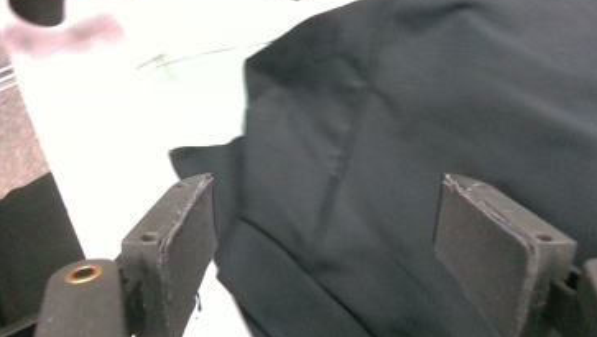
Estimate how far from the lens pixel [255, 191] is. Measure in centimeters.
15.0 cm.
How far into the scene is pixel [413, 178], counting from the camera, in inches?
6.1 in.
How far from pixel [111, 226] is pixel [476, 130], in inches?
6.6 in.
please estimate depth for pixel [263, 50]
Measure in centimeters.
19.7 cm.
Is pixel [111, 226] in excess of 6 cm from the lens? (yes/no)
Yes.
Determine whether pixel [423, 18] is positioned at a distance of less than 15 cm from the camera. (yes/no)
No.
